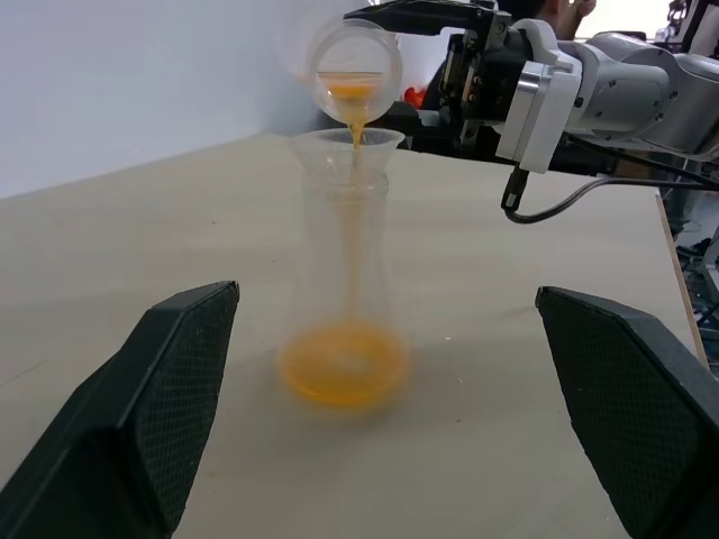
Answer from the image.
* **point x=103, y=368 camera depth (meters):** 0.065
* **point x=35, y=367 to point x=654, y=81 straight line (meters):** 0.417
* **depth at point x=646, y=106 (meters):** 0.258
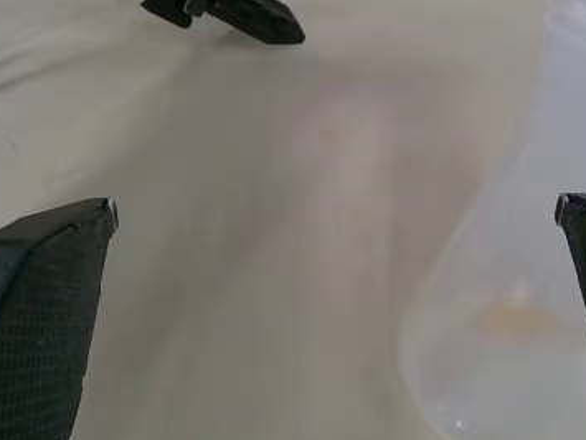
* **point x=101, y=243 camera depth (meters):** 0.097
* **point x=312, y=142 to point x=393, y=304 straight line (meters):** 0.124
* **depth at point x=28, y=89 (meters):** 0.381
